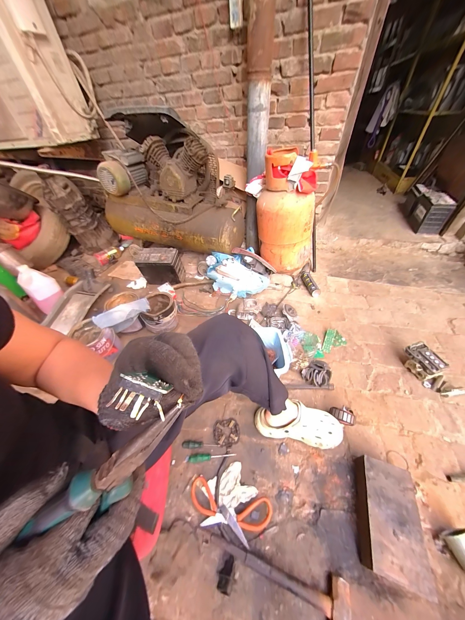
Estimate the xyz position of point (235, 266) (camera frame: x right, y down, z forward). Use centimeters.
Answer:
(1.5, -24.9, 115.2)

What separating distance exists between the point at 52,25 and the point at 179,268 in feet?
4.828

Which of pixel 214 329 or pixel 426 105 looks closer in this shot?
pixel 214 329

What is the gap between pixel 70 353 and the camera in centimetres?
29.5

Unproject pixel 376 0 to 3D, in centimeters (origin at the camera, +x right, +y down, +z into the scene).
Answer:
(49.4, -106.5, 68.6)

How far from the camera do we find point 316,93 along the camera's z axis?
100.6 cm

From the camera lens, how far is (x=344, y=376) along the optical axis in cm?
80.1

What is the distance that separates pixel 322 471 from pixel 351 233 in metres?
1.409

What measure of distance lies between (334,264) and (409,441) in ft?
3.301

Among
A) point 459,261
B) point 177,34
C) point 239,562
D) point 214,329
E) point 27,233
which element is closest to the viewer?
point 214,329

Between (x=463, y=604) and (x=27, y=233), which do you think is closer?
(x=463, y=604)

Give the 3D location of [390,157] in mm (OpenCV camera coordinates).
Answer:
(1515, -1458, 1908)

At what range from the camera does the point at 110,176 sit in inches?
44.65

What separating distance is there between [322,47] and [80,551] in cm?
155.9

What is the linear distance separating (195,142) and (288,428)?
1331mm

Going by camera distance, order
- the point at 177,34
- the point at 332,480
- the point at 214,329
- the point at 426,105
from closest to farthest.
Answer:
the point at 214,329
the point at 332,480
the point at 177,34
the point at 426,105

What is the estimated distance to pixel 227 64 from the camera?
1.075 m

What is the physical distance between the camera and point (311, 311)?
105.8cm

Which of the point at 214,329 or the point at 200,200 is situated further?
the point at 200,200

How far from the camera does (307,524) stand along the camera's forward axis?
20.56 inches

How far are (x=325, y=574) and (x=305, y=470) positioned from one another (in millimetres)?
191

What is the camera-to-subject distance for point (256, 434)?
2.214ft

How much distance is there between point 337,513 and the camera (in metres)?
0.533
